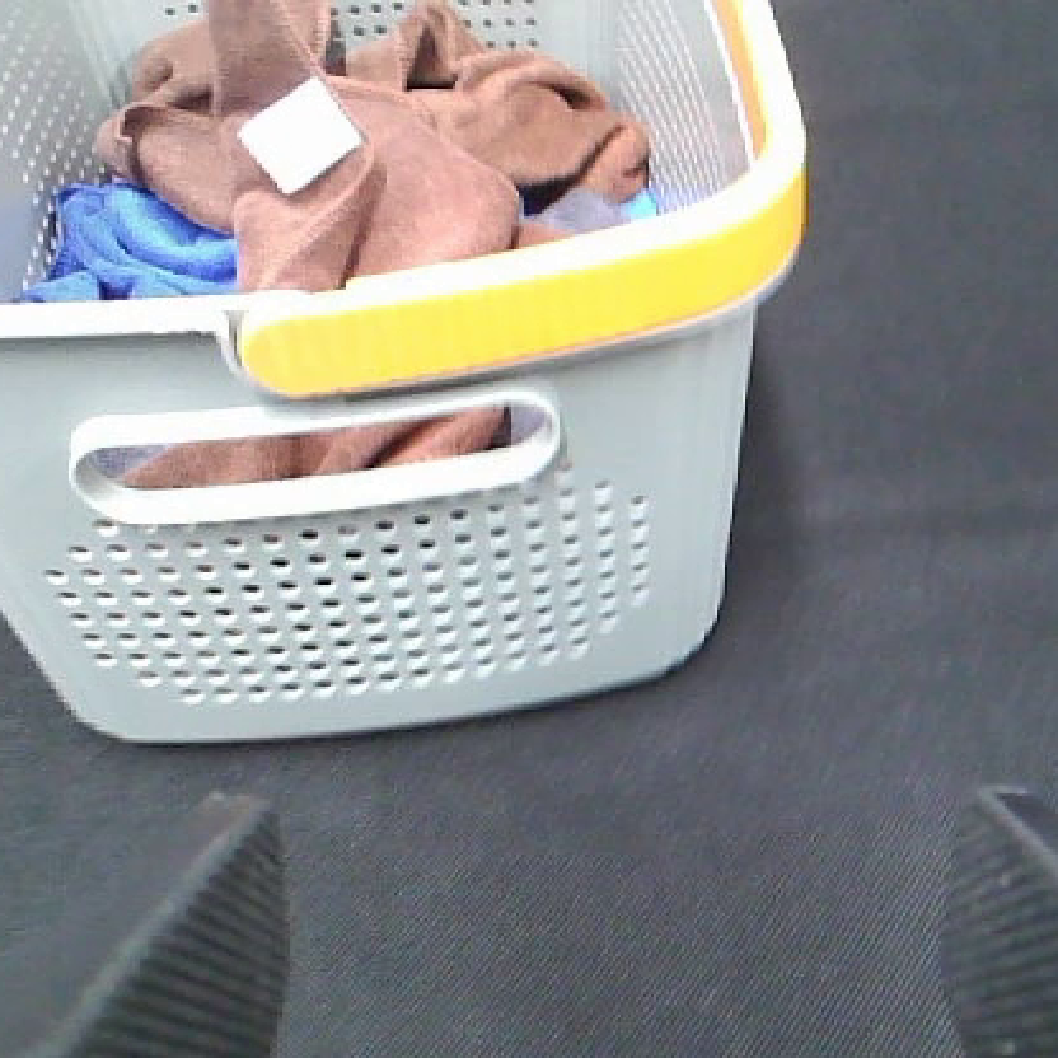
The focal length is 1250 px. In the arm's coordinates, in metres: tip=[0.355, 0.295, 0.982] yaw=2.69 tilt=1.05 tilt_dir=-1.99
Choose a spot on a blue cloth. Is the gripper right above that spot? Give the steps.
Blue cloth: pixel (120, 242)
Spot straight below the gripper: below the picture
Gap right in the picture ≈ -0.192 m
Gap up in the picture ≈ 0.345 m
Picture right, in the arm's axes = (cos(yaw), sin(yaw)) = (cos(2.69), sin(2.69)) = (-0.900, 0.436)
Picture up, in the arm's axes = (-sin(yaw), cos(yaw)) = (-0.436, -0.900)
Move = gap right · picture right + gap up · picture up = -0.192 · (-0.900, 0.436) + 0.345 · (-0.436, -0.900) = (0.022, -0.394) m
New position = tip + move = (0.355, 0.295) + (0.022, -0.394) = (0.377, -0.099) m
Length of the move = √(0.022² + (-0.394)²) = 0.395 m
Lined up (within 0.02 m)? 0.395 ≥ 0.02, so no
